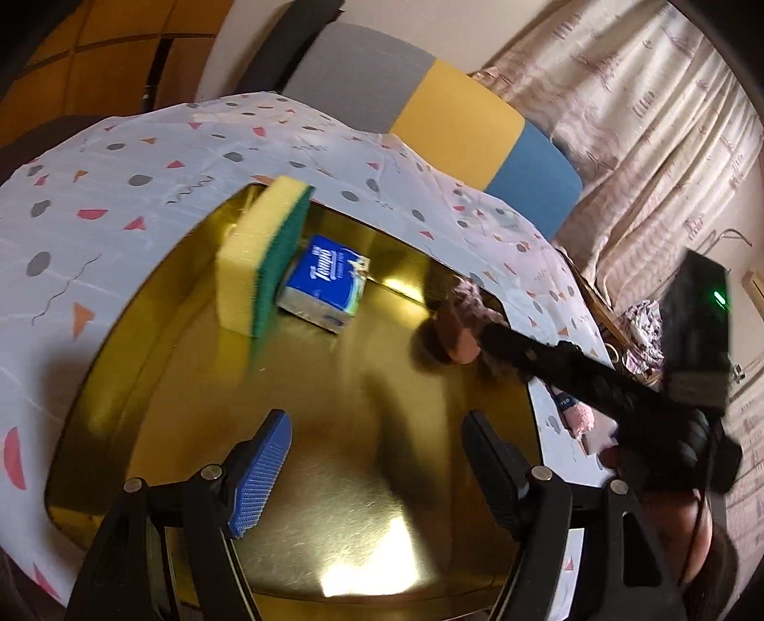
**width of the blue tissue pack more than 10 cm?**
no

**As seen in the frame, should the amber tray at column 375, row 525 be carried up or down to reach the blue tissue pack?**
up

